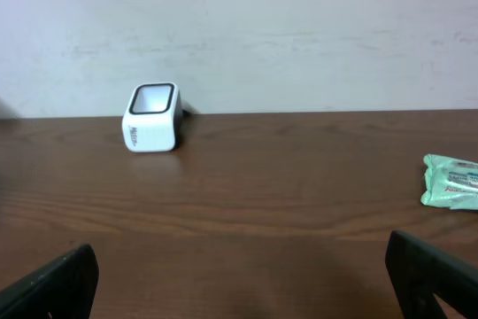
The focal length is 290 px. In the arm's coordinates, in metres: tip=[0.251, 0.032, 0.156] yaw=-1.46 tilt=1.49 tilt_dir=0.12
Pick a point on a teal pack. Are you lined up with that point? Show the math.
Teal pack: pixel (472, 184)
Going straight down, the gripper lands: below the image
Gap right in the image ≈ 0.260 m
Gap up in the image ≈ 0.202 m
Image right, in the arm's axes = (cos(yaw), sin(yaw)) = (cos(-1.46), sin(-1.46)) = (0.111, -0.994)
Image up, in the arm's axes = (-sin(yaw), cos(yaw)) = (0.994, 0.111)
Move = gap right × image right + gap up × image up = 0.260 × (0.111, -0.994) + 0.202 × (0.994, 0.111) = (0.230, -0.236) m
New position = tip + move = (0.251, 0.032) + (0.230, -0.236) = (0.481, -0.204) m
Distance to move = √(0.230² + (-0.236)²) = 0.330 m
Lined up (within 0.02 m)? 0.330 ≥ 0.02, so no
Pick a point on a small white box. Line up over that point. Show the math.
Small white box: pixel (152, 117)
Going straight down, the gripper lands: below the image
Gap right in the image ≈ -0.140 m
Gap up in the image ≈ 0.368 m
Image right, in the arm's axes = (cos(yaw), sin(yaw)) = (cos(-1.46), sin(-1.46)) = (0.111, -0.994)
Image up, in the arm's axes = (-sin(yaw), cos(yaw)) = (0.994, 0.111)
Move = gap right × image right + gap up × image up = -0.140 × (0.111, -0.994) + 0.368 × (0.994, 0.111) = (0.350, 0.180) m
New position = tip + move = (0.251, 0.032) + (0.350, 0.180) = (0.601, 0.212) m
Distance to move = √(0.350² + 0.180²) = 0.394 m
Already lined up (within 0.02 m)? 0.394 ≥ 0.02, so no
